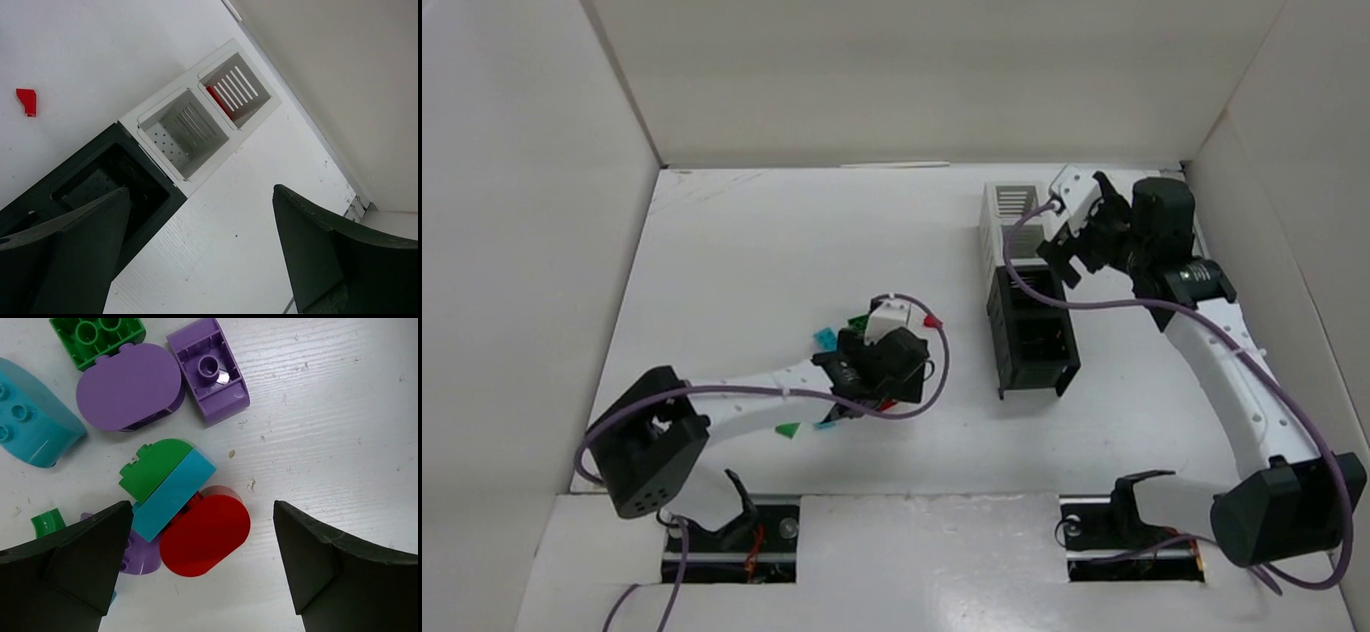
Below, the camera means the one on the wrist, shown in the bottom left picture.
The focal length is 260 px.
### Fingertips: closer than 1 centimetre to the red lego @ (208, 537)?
Nope

